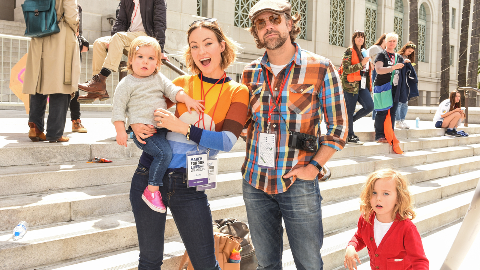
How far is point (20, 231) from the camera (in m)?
2.826
